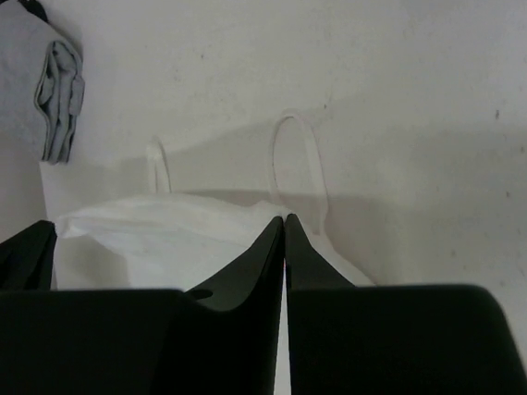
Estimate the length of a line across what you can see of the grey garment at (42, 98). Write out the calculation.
Actual span ~ 17.6 cm
Endpoints: (42, 21), (42, 159)
Span in pixels = 159 - 21 = 138 px
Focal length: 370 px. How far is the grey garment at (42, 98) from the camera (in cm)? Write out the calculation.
Distance = focal length * actual span / span in pixels = 370 * 17.6 / 138 = 47.2 cm
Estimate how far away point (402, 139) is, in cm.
20.9
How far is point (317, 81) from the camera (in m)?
0.240
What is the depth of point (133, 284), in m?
0.438
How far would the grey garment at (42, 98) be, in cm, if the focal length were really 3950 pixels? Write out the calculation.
Distance = focal length * actual span / span in pixels = 3950 * 17.6 / 138 = 503.8 cm
